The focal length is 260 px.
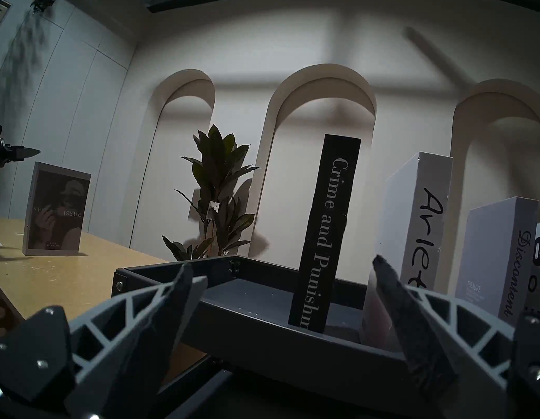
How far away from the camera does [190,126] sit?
2391 millimetres

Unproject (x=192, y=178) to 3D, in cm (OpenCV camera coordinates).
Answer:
(-69.3, -27.2, 229.2)

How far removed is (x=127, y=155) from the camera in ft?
7.818

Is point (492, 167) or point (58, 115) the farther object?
point (58, 115)

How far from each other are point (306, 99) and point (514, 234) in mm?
2009

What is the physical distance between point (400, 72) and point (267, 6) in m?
1.332

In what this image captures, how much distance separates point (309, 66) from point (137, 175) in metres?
1.847

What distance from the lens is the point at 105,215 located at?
2404 millimetres

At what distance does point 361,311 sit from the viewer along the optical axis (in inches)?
20.88

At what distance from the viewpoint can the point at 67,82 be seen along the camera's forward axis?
198.4cm

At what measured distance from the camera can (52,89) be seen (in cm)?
187.5

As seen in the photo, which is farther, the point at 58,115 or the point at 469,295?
the point at 58,115

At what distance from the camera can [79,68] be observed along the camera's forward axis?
80.43 inches

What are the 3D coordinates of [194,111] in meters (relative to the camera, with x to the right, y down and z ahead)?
(-0.719, -0.927, 2.397)

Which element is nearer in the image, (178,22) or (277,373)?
(277,373)

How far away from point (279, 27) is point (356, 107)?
0.940 m

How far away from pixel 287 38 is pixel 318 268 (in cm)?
219.6

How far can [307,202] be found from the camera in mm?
1908

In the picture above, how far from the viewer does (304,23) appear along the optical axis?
6.201 ft

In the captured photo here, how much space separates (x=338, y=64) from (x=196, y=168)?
4.132 ft

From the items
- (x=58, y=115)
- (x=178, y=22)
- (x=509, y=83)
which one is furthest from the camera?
(x=178, y=22)

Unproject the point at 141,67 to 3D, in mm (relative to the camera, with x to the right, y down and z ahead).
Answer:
(-1332, -1458, 2480)

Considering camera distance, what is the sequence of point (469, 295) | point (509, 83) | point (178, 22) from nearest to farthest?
point (469, 295) < point (509, 83) < point (178, 22)
